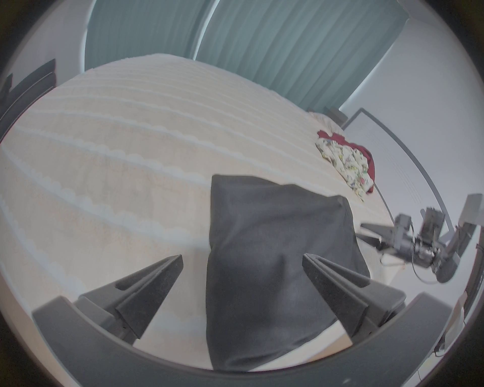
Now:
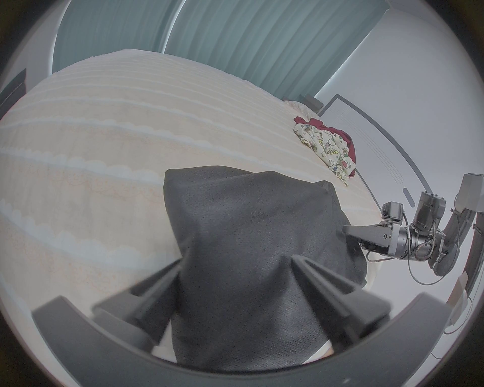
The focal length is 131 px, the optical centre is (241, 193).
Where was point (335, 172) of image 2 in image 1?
[353, 188]
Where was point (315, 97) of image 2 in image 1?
[340, 109]
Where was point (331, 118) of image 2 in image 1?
[355, 132]
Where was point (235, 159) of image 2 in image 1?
[262, 170]
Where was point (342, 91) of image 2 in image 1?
[366, 105]
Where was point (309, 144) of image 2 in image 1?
[329, 159]
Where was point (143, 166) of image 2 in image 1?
[192, 170]
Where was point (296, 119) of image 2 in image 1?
[319, 133]
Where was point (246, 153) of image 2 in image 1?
[271, 165]
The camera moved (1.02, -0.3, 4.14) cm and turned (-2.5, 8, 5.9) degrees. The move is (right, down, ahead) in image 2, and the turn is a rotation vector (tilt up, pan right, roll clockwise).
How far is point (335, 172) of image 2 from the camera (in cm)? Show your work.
In image 1: (353, 188)
Lens distortion: too large to triangulate
Estimated depth: about 44.5 cm
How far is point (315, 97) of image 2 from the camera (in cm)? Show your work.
In image 1: (340, 109)
Lens distortion: too large to triangulate
Estimated depth: about 130.6 cm
